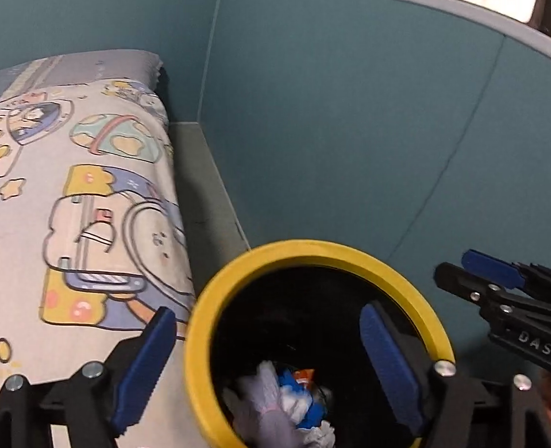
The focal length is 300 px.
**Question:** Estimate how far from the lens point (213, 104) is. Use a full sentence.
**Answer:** Relative to the camera, point (213, 104) sits at a depth of 136.3 centimetres.

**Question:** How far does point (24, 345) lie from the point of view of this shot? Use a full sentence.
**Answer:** The distance between the lens and point (24, 345) is 17.7 centimetres.

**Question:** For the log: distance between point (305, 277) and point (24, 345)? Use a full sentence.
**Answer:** The real-world distance between point (305, 277) and point (24, 345) is approximately 30.7 centimetres.

